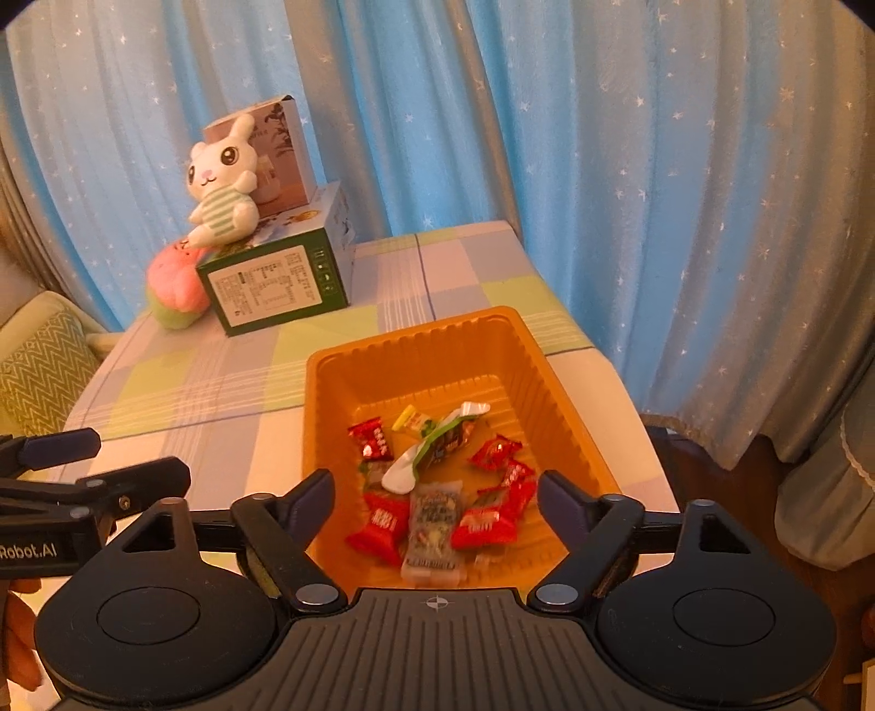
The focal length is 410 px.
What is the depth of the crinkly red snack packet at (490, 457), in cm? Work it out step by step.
Real span ≈ 3.5 cm
Opposite edges: (480, 468), (509, 439)
Span in pixels = sqrt((509 - 480)^2 + (468 - 439)^2) = 41 px
Depth = focal length * real span / span in pixels = 410 * 3.5 / 41 = 35.0 cm
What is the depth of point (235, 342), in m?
0.560
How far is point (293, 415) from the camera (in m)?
0.435
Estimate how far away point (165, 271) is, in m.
0.566
